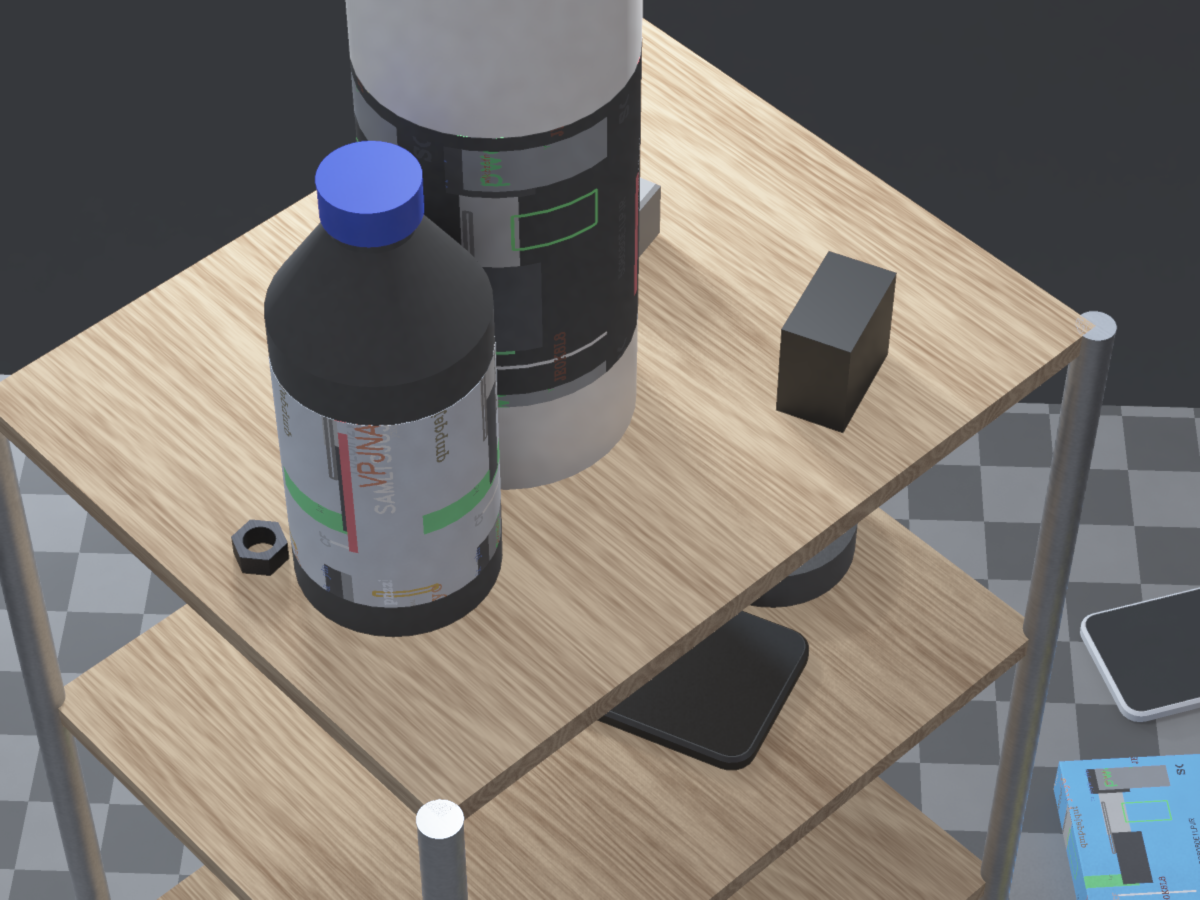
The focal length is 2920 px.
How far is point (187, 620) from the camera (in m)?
1.14
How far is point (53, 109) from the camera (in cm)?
304.5
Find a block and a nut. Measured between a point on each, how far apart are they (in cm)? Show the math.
Block: at (835, 341), depth: about 95.5 cm
Nut: at (260, 536), depth: about 94.6 cm
Offset across the image: about 19.7 cm
Depth offset = 95.5 - 94.6 = 0.9 cm
Distance = sqrt(offset across the image^2 + depth offset^2) = sqrt(19.7^2 + 0.9^2) = 19.7 cm
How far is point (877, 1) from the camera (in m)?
3.16
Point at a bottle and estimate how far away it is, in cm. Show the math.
Pixel: (386, 404)
Opposite edges: (273, 393), (496, 384)
Apparent size = sqrt((496 - 273)^2 + (393 - 384)^2) = 223 px
Real size: about 6.6 cm
Distance from the camera = focal length * real size / apparent size = 2920 * 6.6 / 223 = 86.4 cm
